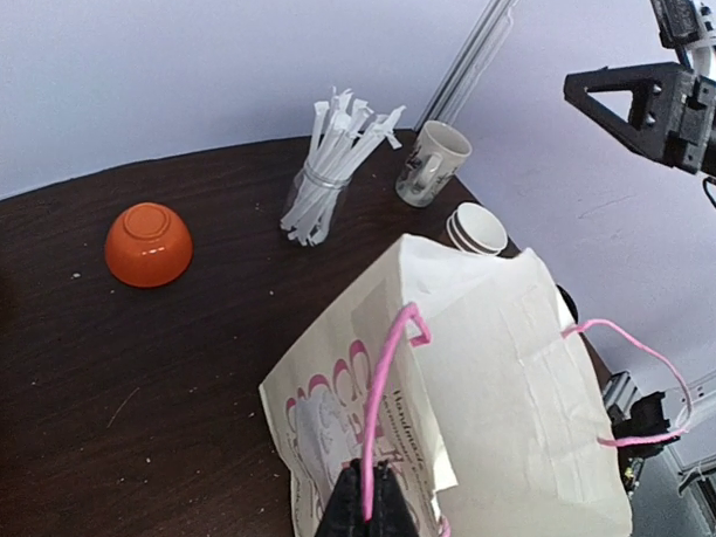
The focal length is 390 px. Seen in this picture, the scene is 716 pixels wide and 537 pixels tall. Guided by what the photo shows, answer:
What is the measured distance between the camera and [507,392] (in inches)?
9.29

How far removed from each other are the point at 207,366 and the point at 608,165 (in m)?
0.736

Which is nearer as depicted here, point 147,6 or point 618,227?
point 147,6

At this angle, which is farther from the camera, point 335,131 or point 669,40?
point 335,131

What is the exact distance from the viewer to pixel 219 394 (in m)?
0.390

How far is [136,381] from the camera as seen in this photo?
360mm

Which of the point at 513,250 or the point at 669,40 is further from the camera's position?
the point at 513,250

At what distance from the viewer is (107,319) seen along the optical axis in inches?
15.12

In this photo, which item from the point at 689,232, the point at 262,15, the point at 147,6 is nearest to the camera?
the point at 147,6

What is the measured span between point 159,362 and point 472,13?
0.824m

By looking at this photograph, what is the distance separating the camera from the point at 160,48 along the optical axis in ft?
1.397

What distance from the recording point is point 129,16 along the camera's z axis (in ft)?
1.188

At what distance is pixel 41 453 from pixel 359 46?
739mm

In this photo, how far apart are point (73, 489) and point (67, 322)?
18.5 cm

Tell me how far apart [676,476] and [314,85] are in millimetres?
1061

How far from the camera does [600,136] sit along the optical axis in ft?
2.016

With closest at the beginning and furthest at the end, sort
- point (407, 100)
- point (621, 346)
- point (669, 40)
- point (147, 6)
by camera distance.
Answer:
point (669, 40), point (147, 6), point (621, 346), point (407, 100)

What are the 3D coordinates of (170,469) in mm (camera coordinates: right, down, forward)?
(-186, 196, 322)

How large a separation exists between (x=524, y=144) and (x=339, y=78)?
0.400 m

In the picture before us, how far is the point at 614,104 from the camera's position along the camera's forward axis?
1.878 feet

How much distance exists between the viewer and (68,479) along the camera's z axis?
0.891 ft

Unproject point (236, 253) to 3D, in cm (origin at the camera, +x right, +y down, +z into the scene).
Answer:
(-16.1, -2.1, 50.6)

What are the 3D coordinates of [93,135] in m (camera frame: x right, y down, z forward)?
(-0.381, -0.195, 0.458)
